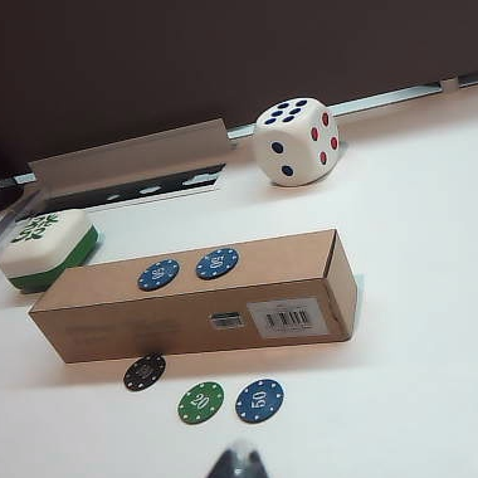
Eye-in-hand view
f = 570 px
Real dimensions only: which is smaller, the box located at column 288, row 293 or the blue chip located at column 259, row 400?
1: the box
2: the blue chip
Answer: 2: the blue chip
If someone dragged the die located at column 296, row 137 to the box located at column 288, row 293, would that drag bring the object closer to the camera or farther from it?
1: closer
2: farther
Answer: 1: closer
In the photo, does the green chip located at column 201, row 401 lie right or left of the die?
1: left
2: right
Answer: 1: left
So in this shot, is the box located at column 288, row 293 right or left of the green chip located at column 201, row 401?
1: left
2: right
Answer: 2: right
